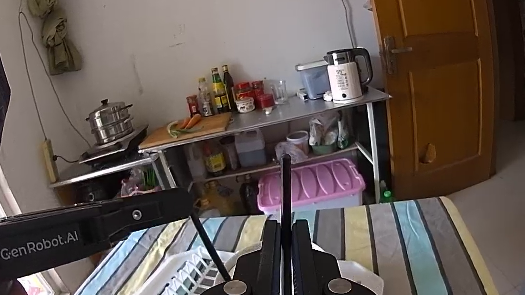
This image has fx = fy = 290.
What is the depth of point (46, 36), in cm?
123.9
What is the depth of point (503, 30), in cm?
205.3
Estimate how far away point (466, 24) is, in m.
1.260
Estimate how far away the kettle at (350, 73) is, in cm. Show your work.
Actual span ≈ 23.4 cm
Endpoints: (345, 49), (356, 100)
Span in the image = √((356 - 345)² + (100 - 49)²) = 52 px
Depth = focal length · actual span / span in the image = 290 · 23.4 / 52 = 130.5 cm
